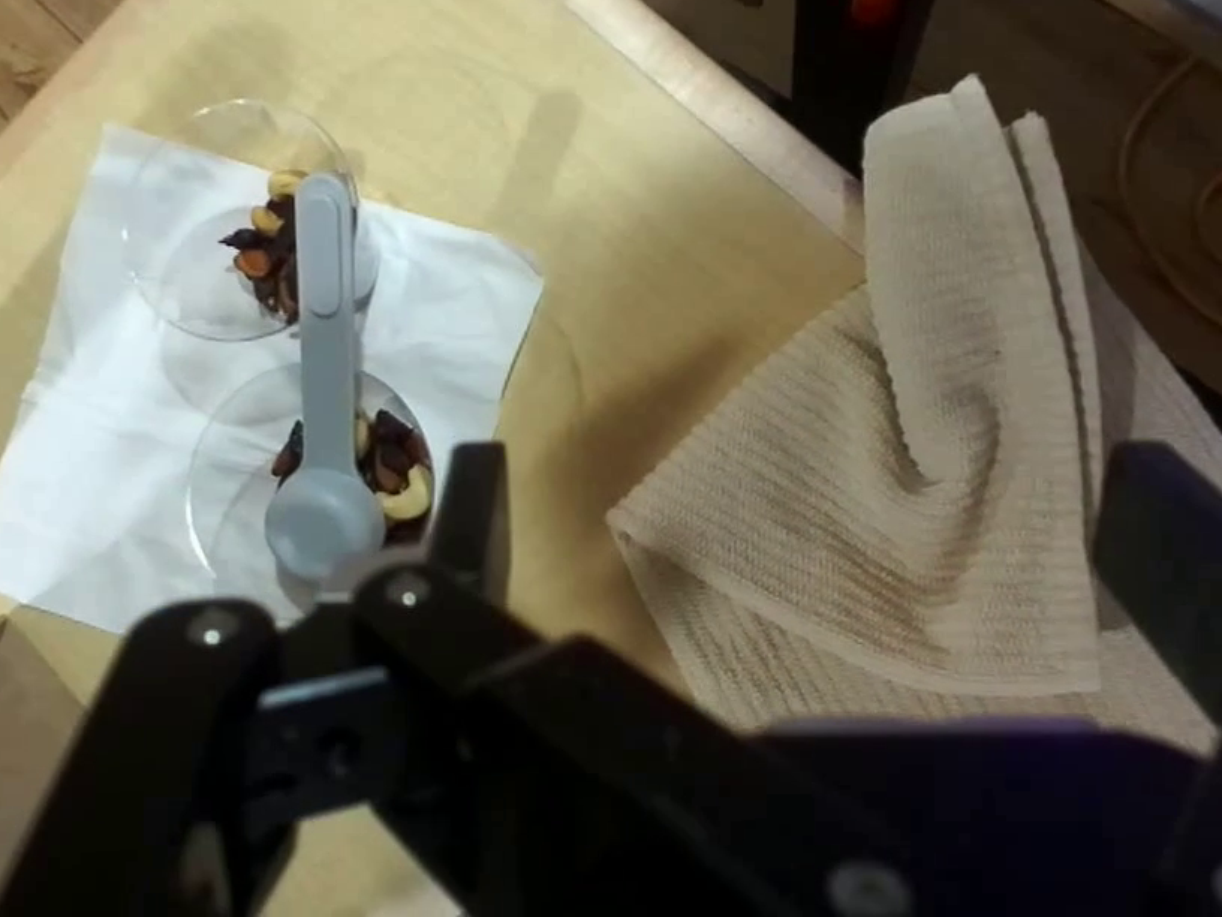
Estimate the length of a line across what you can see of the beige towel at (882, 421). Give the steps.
Physical size ≈ 18.0 cm
Endpoints: (696, 429), (1194, 408)
Size in the image = √((1194 - 696)² + (429 - 408)²) = 498 px
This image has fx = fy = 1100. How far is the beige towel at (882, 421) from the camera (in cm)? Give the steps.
Depth = focal length × physical size / size in the image = 1100 × 18.0 / 498 = 39.8 cm
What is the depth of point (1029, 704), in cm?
38.8
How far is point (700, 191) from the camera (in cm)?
44.0
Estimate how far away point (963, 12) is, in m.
1.235
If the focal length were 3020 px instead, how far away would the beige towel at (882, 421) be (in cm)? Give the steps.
Depth = focal length × physical size / size in the image = 3020 × 18.0 / 498 = 109.2 cm
